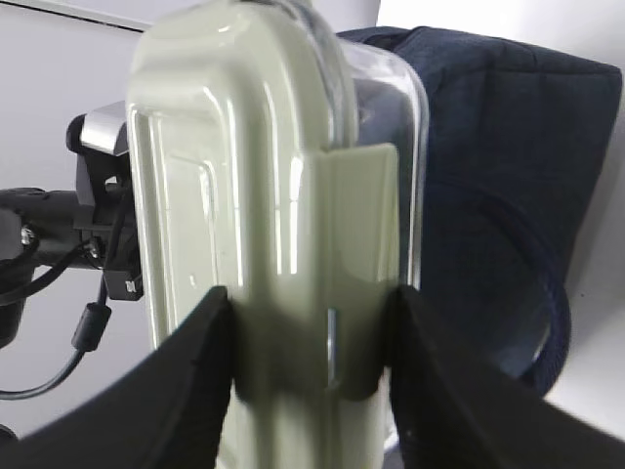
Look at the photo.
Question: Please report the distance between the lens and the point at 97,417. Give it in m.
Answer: About 0.067 m

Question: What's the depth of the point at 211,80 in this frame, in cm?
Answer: About 10.0 cm

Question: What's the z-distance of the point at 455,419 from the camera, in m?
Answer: About 0.068 m

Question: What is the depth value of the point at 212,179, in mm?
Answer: About 111 mm

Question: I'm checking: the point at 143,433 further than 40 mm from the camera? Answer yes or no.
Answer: Yes

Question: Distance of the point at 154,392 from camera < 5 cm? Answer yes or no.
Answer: No

